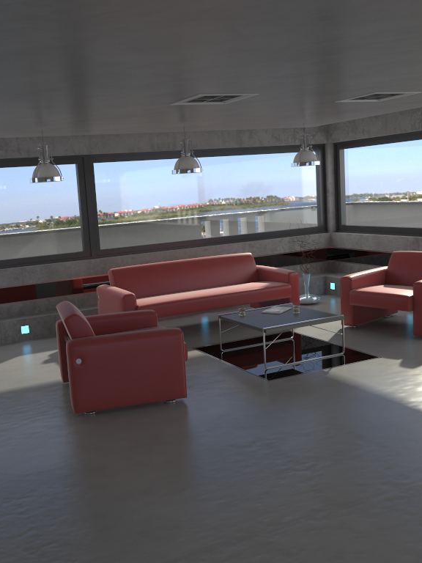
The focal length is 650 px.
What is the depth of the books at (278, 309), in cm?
752.6
